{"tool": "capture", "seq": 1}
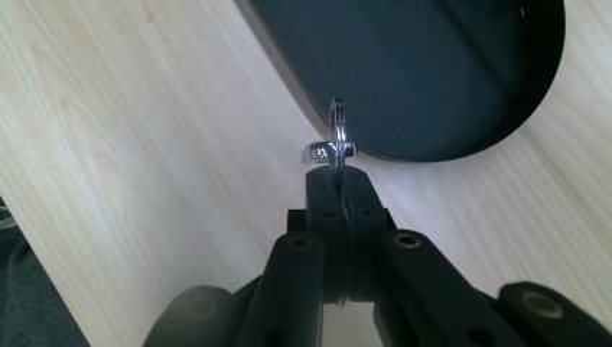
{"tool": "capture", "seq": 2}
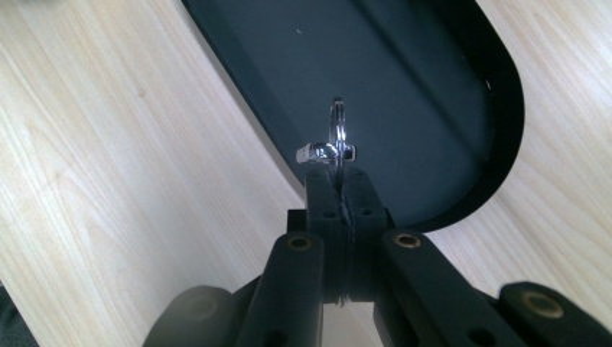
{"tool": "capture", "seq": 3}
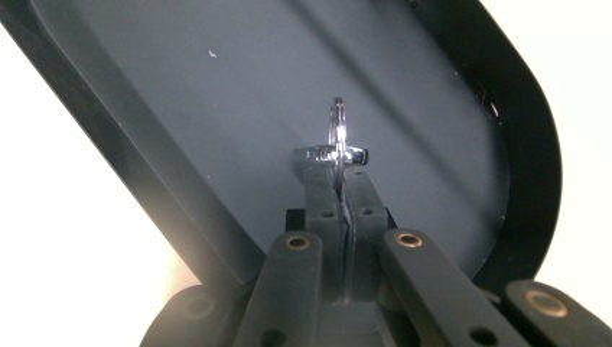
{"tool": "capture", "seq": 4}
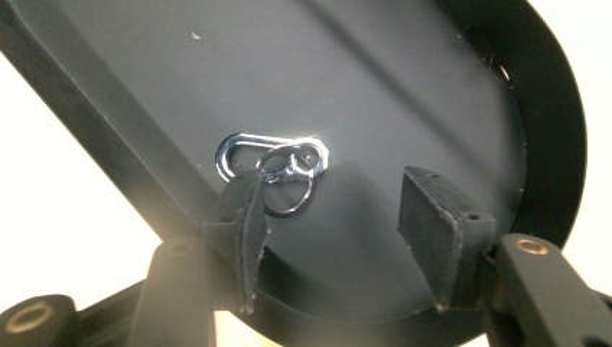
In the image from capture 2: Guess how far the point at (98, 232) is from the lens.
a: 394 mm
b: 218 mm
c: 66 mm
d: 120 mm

b

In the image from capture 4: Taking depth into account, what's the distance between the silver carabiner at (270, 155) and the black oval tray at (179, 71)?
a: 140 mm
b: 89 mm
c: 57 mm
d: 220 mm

c

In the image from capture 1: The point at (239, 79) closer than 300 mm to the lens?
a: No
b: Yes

b

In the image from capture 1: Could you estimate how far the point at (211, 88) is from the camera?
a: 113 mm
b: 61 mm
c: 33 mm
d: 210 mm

d

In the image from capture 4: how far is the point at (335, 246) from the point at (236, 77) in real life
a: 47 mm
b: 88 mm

b

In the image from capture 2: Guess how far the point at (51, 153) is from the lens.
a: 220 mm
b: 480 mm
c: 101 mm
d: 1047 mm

a

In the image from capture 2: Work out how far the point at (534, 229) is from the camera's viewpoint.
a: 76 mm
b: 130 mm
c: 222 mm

c

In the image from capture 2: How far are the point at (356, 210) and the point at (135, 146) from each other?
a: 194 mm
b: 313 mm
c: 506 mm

a

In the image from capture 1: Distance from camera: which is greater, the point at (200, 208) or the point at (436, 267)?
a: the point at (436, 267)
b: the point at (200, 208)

b

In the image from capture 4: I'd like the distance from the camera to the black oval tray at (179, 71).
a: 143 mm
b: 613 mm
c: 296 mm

a

